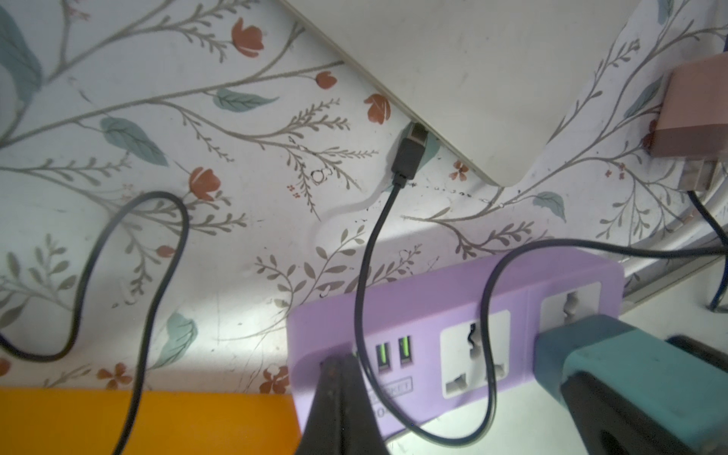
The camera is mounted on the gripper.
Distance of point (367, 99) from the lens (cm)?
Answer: 10cm.
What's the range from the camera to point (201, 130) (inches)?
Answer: 4in.
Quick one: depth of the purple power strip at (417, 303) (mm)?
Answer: 104mm.
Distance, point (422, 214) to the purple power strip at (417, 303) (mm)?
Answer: 38mm.
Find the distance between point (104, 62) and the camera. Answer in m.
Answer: 0.08m.
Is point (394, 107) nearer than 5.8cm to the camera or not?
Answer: Nope.
